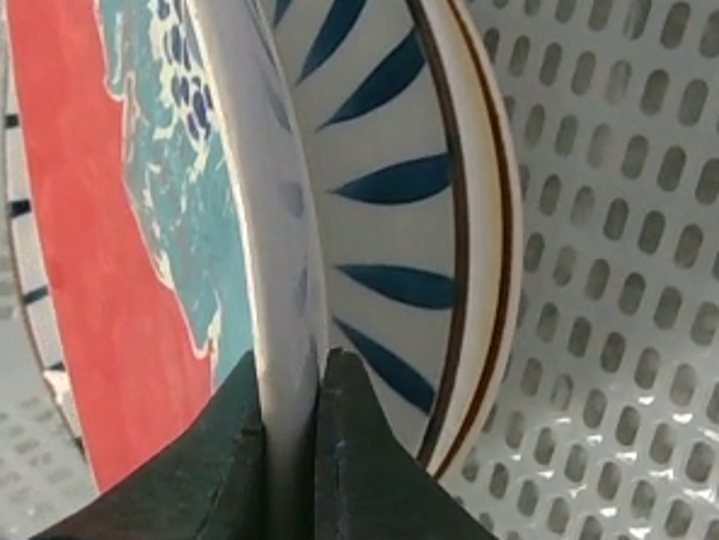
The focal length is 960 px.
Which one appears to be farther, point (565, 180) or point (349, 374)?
point (565, 180)

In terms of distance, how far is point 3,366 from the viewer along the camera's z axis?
1.179 feet

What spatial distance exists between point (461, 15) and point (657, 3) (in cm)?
5.5

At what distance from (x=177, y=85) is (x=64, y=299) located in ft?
0.371

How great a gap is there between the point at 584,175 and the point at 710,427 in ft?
0.218

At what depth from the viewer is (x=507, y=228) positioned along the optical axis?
19.4 cm

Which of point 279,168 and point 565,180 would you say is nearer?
point 279,168

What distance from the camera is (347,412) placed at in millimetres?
113

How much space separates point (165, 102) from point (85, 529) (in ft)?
0.389

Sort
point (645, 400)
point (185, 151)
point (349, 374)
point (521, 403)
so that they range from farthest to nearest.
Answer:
point (521, 403) > point (645, 400) > point (185, 151) > point (349, 374)

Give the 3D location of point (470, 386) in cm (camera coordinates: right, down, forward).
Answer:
(2.3, 2.4, 19.8)

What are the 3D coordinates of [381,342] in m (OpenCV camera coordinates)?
(0.004, 0.015, 0.202)

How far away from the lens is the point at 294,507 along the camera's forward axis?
0.370 feet

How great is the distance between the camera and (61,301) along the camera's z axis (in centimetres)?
26.9

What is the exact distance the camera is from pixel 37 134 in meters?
0.259

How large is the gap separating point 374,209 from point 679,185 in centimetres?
7.4

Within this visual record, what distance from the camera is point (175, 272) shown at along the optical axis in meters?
0.199

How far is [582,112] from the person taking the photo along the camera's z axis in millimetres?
234

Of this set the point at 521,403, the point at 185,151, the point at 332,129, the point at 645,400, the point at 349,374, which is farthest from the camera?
the point at 521,403

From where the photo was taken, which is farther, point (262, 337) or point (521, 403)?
point (521, 403)

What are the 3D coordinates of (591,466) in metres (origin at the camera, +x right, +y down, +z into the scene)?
(0.059, 0.050, 0.243)

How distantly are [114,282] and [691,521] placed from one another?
0.151 metres

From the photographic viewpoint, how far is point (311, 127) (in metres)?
0.217
